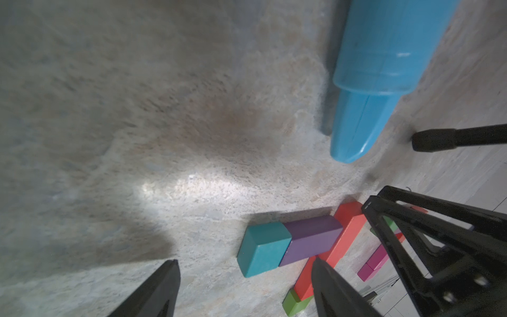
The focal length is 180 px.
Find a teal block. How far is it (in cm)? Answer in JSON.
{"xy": [266, 239], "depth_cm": 11.0}
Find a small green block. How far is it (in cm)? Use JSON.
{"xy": [293, 304], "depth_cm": 20.4}
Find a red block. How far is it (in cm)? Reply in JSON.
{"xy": [349, 215], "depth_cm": 15.3}
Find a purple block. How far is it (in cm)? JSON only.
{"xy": [315, 232], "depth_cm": 13.3}
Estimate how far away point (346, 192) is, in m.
0.153
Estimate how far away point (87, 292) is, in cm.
8.6
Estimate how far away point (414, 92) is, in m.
0.126
